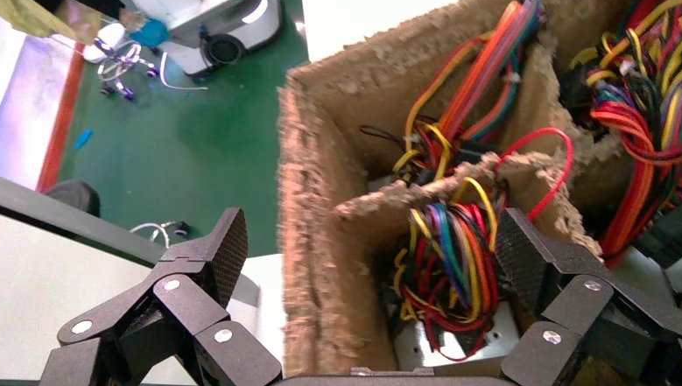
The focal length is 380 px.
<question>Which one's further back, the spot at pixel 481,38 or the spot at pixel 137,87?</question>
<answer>The spot at pixel 137,87.</answer>
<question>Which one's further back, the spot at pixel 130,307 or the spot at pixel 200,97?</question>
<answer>The spot at pixel 200,97.</answer>
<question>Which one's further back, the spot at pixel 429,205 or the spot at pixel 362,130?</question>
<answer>The spot at pixel 362,130.</answer>
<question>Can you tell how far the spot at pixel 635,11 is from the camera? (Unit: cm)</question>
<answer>About 19.8 cm.</answer>
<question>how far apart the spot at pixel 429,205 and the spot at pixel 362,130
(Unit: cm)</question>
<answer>About 8.8 cm.</answer>
